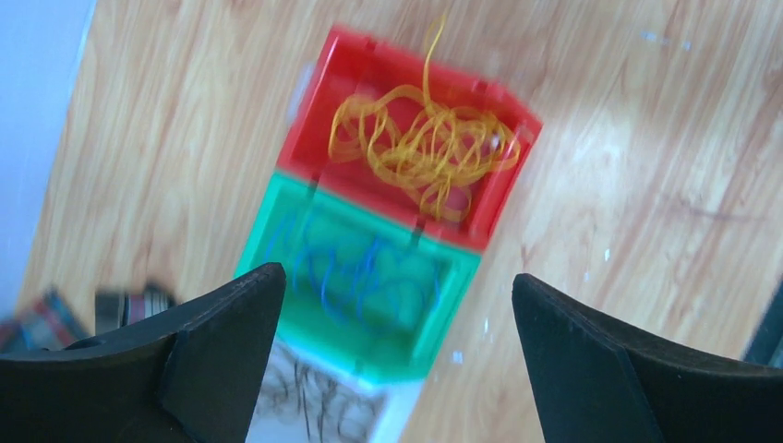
Determine the left-right offset of the red plastic bin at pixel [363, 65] from the fingertips.
A. 32 millimeters to the right
B. 32 millimeters to the left
Answer: B. 32 millimeters to the left
How far to go forward till I'm level with the red plastic bin?
A. 332 millimeters
B. 224 millimeters
Answer: B. 224 millimeters
